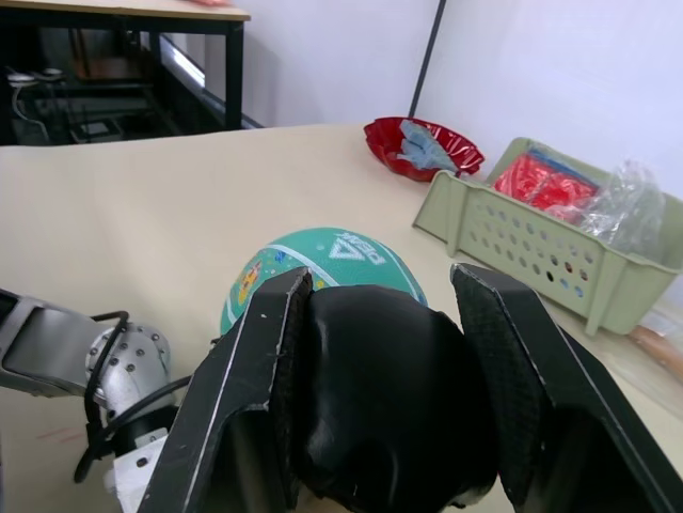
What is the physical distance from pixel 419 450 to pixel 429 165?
703 mm

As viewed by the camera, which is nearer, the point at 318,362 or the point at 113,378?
the point at 318,362

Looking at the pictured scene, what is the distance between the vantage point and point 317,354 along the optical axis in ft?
0.237

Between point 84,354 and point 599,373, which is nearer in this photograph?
point 599,373

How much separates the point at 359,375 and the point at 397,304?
0.020m

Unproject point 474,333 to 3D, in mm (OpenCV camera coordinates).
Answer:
(25, 16, 81)

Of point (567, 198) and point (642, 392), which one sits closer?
point (642, 392)

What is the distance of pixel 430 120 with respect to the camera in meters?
1.036

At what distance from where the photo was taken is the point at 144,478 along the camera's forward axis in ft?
0.764

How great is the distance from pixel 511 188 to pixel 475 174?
0.280 feet

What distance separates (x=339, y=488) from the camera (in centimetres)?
6.3

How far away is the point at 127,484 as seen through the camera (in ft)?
0.753

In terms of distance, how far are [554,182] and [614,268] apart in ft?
0.717

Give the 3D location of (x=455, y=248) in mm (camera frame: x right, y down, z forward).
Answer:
(152, -7, 587)

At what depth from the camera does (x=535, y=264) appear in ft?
1.714

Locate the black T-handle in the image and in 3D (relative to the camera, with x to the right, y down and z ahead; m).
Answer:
(379, 397), at (0.005, 0.023, 0.067)

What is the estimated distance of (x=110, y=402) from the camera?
288 millimetres

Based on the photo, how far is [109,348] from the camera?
30.1 cm
